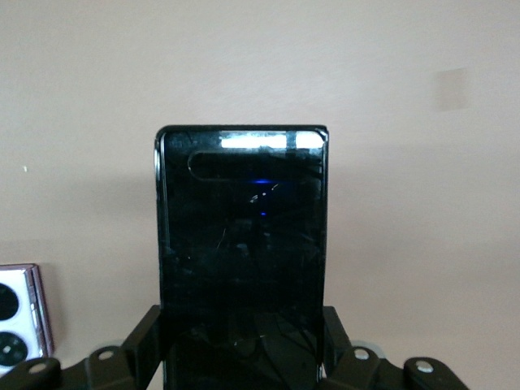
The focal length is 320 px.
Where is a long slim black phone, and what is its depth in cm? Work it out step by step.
Pixel: (242, 188)
Opposite edges: (159, 257), (324, 257)
Apparent size = 324 - 159 = 165 px
Physical size: about 7.0 cm
Distance = focal length * physical size / apparent size = 320 * 7.0 / 165 = 13.6 cm
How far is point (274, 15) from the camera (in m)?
0.222
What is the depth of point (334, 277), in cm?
25.8
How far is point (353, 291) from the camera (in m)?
0.260
